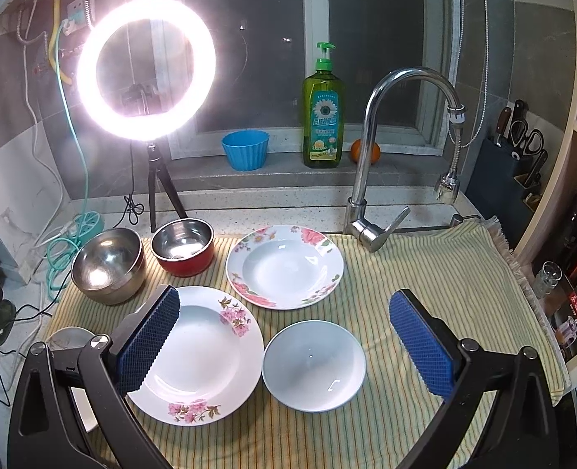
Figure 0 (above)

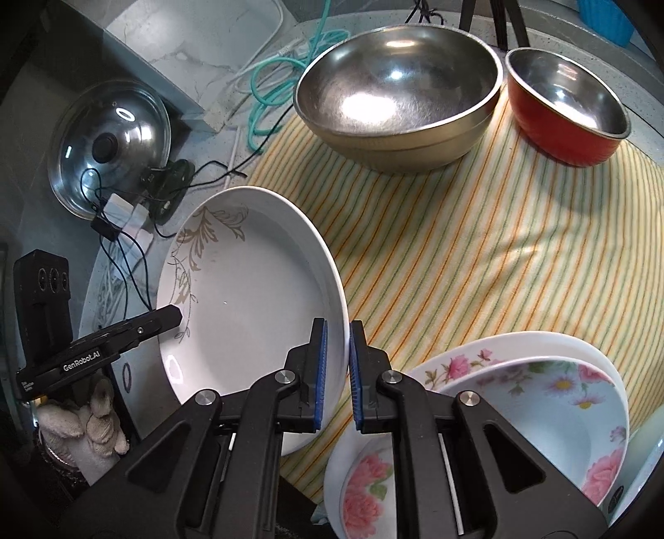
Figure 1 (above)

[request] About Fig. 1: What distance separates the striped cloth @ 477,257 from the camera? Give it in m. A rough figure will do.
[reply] It's about 0.14 metres away.
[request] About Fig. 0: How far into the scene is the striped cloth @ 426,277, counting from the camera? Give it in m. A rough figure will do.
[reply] Its depth is about 0.37 metres.
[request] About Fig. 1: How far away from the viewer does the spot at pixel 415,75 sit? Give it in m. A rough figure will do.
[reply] I'd say 0.15 metres.
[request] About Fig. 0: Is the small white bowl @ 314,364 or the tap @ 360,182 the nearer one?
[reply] The closer one is the small white bowl.
